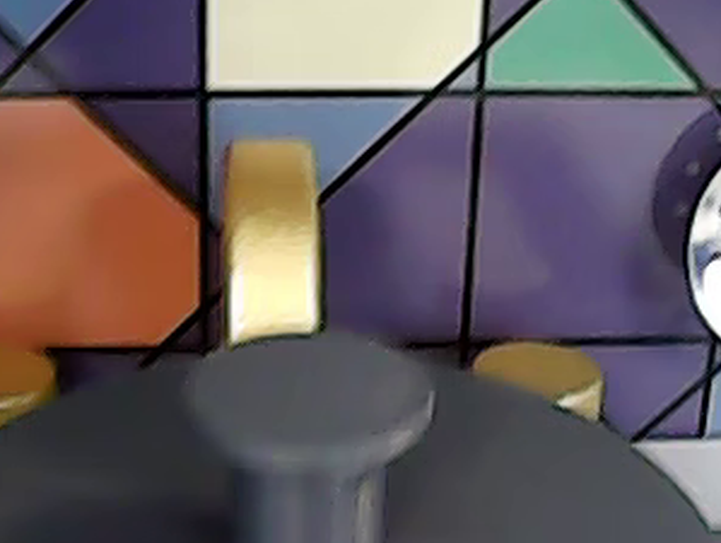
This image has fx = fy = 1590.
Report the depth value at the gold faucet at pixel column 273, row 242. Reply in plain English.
Along the camera's viewing axis, the gold faucet at pixel column 273, row 242 is 26.6 centimetres out.

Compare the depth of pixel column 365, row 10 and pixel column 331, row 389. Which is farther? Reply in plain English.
Ranking pixel column 365, row 10 and pixel column 331, row 389 by depth, the farther comes out as pixel column 365, row 10.

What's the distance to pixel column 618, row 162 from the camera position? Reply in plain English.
The distance between the lens and pixel column 618, row 162 is 35.1 centimetres.

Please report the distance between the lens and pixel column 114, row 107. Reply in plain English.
The estimated depth of pixel column 114, row 107 from the camera is 33.5 centimetres.

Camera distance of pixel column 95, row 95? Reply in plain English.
Looking through the camera, pixel column 95, row 95 is about 33.4 centimetres away.

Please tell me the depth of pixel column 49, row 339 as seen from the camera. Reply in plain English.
Along the camera's viewing axis, pixel column 49, row 339 is 35.8 centimetres out.

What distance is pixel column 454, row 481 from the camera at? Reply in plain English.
From where the picture was taken, pixel column 454, row 481 is about 20.7 centimetres away.

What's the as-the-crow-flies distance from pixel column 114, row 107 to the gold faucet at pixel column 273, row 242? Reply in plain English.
A straight line from pixel column 114, row 107 to the gold faucet at pixel column 273, row 242 would be 8.4 centimetres long.

